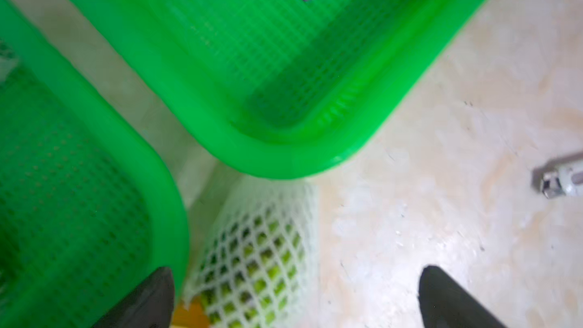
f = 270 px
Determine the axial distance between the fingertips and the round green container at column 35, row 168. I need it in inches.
about 4.9 inches
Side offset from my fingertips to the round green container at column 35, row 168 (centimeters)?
21.4 centimeters to the left
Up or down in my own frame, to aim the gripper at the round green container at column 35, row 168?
down
